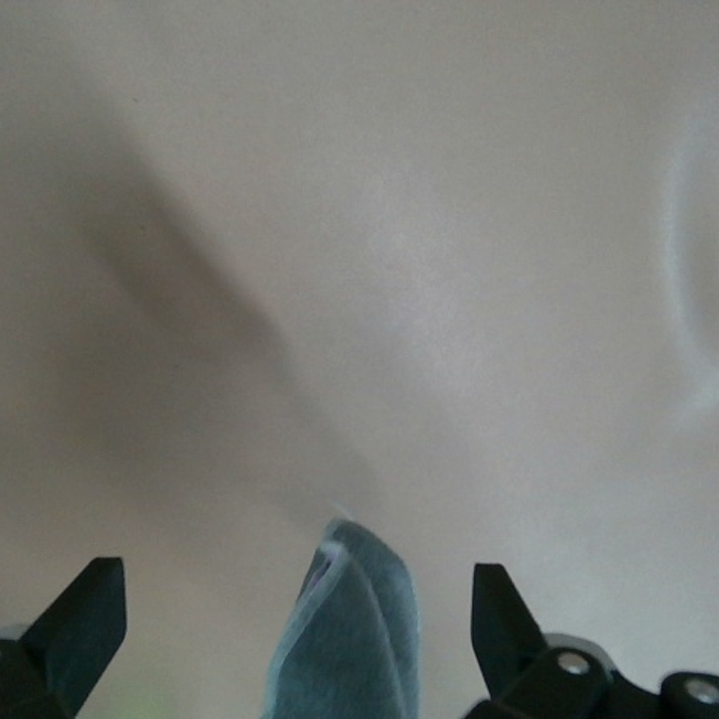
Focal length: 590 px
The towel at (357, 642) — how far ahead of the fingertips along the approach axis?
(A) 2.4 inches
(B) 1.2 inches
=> A
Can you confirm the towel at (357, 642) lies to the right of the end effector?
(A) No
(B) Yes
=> B
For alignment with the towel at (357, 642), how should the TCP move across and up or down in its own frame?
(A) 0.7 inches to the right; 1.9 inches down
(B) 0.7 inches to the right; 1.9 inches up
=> A
